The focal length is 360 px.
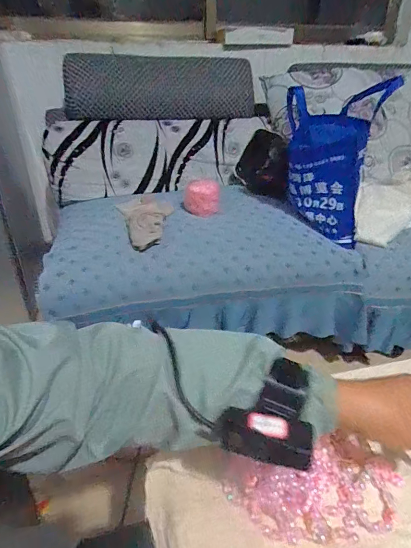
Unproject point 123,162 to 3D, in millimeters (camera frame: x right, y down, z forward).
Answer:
(-311, -419, 1366)

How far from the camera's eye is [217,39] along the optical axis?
158.8 centimetres

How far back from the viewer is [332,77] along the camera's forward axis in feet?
4.52

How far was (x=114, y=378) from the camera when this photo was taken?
30.0 centimetres

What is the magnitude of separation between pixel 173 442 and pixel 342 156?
92.2 cm

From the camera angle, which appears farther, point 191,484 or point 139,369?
point 191,484

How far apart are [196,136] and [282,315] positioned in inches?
30.52

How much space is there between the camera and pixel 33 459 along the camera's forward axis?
296 mm

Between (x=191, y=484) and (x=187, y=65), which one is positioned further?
(x=187, y=65)

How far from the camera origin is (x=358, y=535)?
35.3 centimetres

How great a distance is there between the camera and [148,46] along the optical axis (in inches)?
60.43

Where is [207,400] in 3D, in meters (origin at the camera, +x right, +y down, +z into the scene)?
(0.001, 0.105, 0.300)

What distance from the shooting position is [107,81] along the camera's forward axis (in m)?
1.30

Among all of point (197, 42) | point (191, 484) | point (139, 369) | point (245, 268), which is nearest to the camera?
point (139, 369)

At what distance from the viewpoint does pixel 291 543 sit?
34.7 cm

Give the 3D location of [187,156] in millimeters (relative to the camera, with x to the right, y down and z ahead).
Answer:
(-72, -458, 1413)

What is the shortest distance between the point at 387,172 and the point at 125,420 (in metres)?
1.38

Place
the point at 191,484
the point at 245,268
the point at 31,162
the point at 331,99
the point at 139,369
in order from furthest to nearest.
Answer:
the point at 331,99 > the point at 31,162 > the point at 245,268 > the point at 191,484 > the point at 139,369

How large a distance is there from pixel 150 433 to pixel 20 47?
4.415 feet

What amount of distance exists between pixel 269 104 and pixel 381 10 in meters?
0.82

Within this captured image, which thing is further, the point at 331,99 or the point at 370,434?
the point at 331,99

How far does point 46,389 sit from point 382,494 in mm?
360

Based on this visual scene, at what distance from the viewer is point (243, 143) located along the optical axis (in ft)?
4.76
